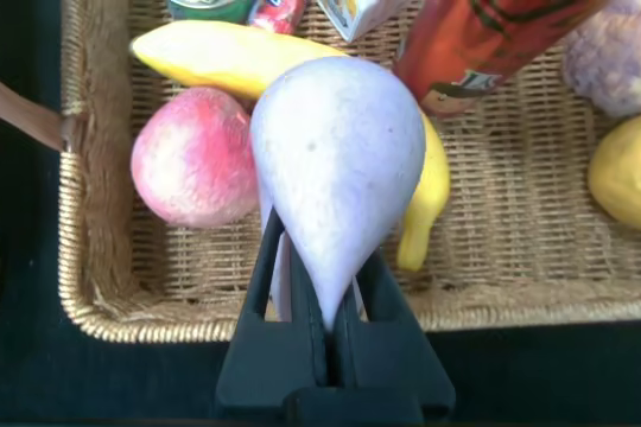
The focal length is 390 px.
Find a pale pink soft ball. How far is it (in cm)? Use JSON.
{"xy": [194, 170], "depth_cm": 17.3}
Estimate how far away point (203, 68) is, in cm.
19.8
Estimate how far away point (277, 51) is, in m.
0.193
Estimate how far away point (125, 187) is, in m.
0.219
